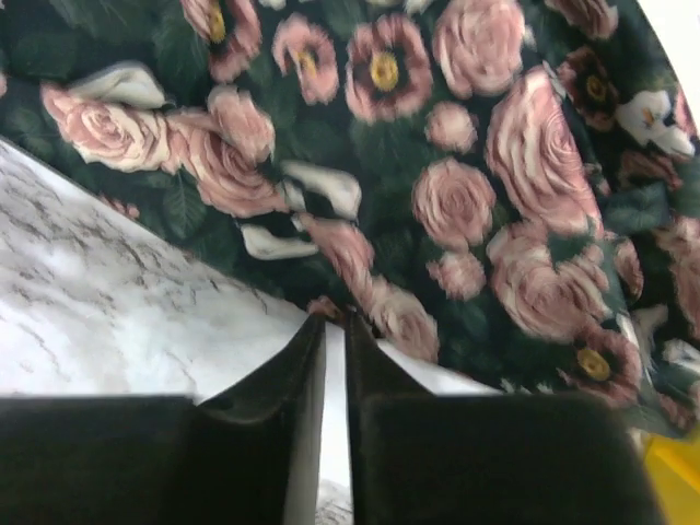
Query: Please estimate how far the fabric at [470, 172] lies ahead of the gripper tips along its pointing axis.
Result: 0.022 meters.
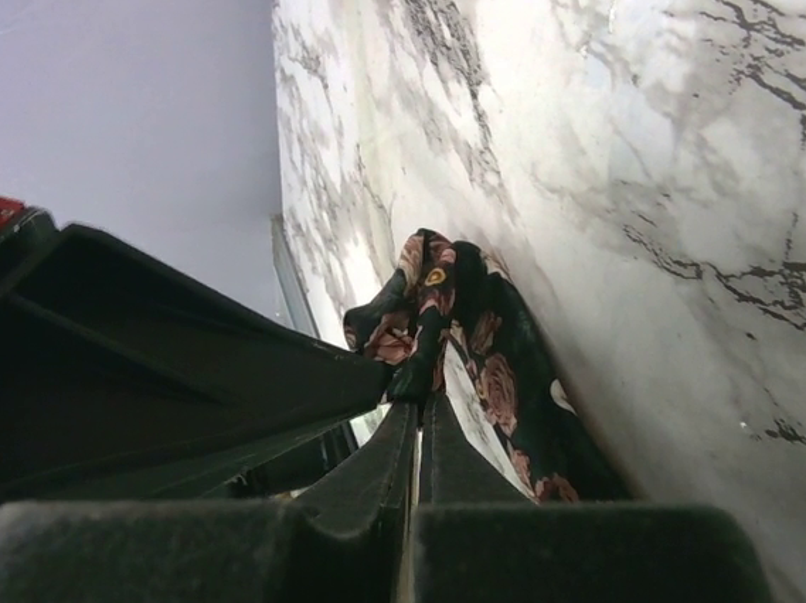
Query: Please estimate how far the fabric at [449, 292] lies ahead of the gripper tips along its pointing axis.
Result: 0.028 meters.
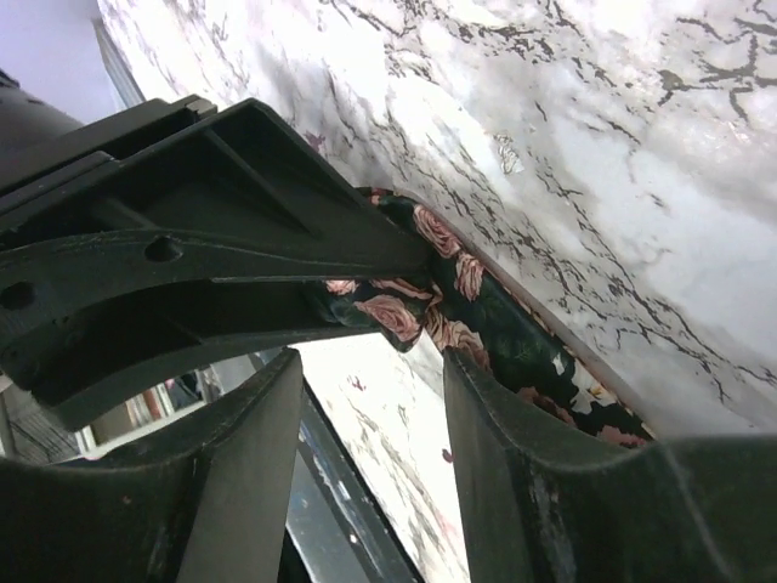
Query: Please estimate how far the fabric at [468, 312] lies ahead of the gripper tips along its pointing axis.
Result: 0.011 meters.
